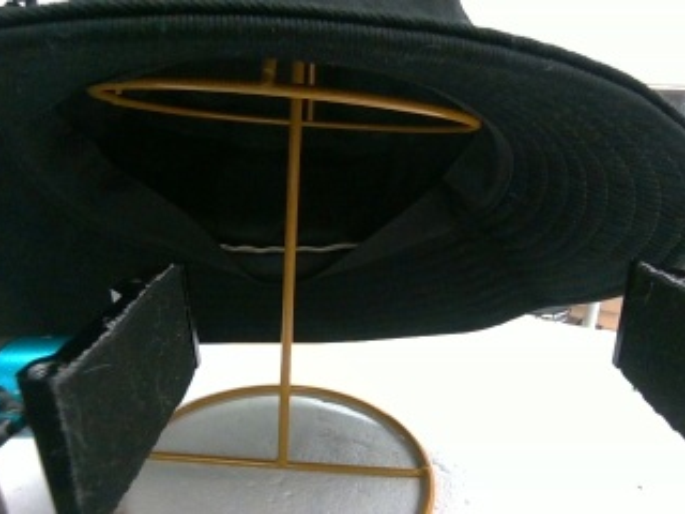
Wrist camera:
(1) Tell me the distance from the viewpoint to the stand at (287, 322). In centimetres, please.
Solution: 21.7 cm
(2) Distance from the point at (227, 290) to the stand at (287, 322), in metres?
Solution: 0.072 m
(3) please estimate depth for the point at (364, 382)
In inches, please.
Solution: 13.4 in
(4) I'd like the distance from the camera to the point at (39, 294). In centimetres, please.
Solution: 20.3 cm
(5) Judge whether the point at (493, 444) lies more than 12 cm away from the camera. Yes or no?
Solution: yes
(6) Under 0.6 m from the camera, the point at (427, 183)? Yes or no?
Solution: yes
